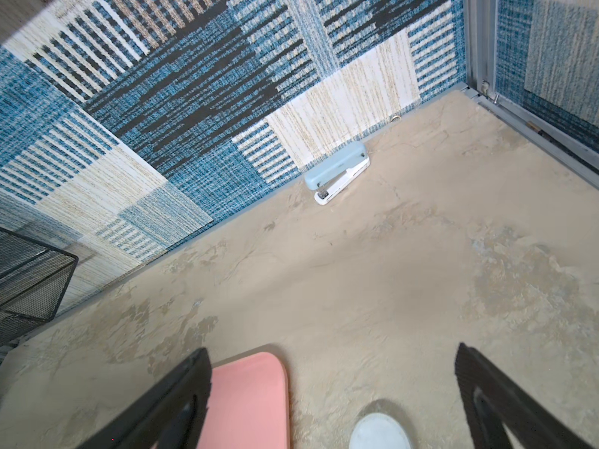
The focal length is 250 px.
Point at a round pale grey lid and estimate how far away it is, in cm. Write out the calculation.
Location: (381, 431)
Edge pixels: (353, 430), (405, 430)
Size in pixels = 405 - 353 = 52 px
True size ≈ 4.5 cm
Depth = focal length · true size / size in pixels = 250 · 4.5 / 52 = 21.6 cm
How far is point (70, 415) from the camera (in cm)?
39.1
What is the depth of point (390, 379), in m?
0.237
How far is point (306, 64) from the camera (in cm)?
39.3
